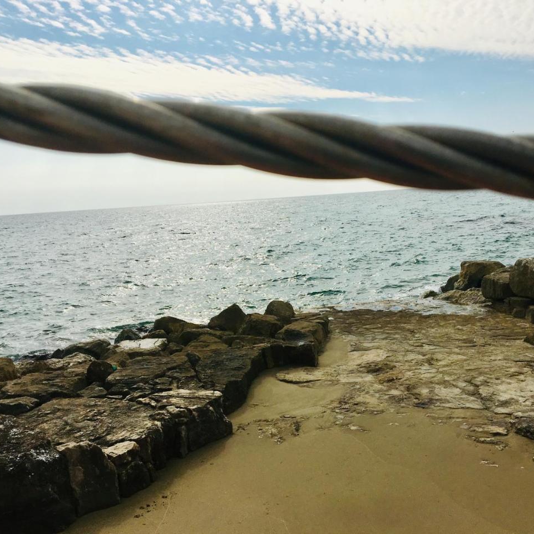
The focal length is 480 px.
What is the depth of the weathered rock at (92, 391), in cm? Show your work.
Edges: (78, 393), (107, 392)
Physical size ~ 34.5 cm
Size in the image = sqrt((107 - 78)**2 + (393 - 392)**2) = 29 px
Depth = focal length * physical size / size in the image = 480 * 34.5 / 29 = 571.0 cm
